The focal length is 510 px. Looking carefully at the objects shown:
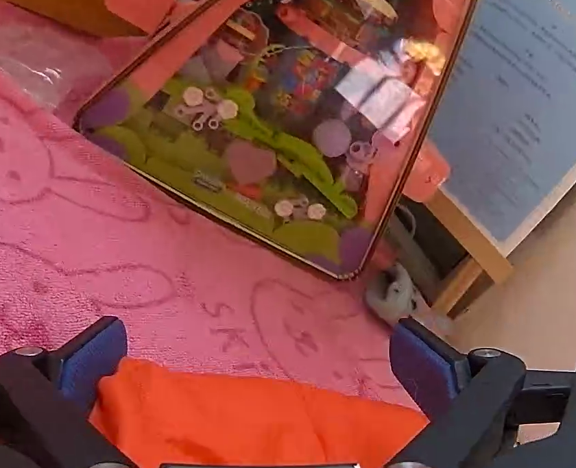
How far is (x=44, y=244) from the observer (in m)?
0.171

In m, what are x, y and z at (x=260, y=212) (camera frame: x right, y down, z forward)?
(-0.014, -0.011, 0.266)

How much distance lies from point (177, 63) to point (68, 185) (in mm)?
76

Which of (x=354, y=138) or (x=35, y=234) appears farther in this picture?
(x=354, y=138)

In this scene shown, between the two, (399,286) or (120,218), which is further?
(399,286)

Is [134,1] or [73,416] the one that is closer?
[73,416]

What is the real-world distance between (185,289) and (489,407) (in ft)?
0.500

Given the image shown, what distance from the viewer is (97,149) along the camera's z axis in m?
0.236

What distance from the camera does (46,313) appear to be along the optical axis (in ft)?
0.492

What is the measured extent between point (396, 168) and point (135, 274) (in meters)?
0.140

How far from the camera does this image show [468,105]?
32.7 centimetres

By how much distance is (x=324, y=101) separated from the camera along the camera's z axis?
0.244m

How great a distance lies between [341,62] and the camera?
23.4 cm

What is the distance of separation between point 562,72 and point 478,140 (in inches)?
3.02

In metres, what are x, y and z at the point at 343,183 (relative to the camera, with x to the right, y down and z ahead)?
(0.029, -0.026, 0.263)

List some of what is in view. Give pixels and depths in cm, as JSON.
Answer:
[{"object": "triangular toy case", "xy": [306, 89], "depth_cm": 24.1}]

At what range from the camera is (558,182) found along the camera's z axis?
30.0cm

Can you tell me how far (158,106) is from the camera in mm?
234
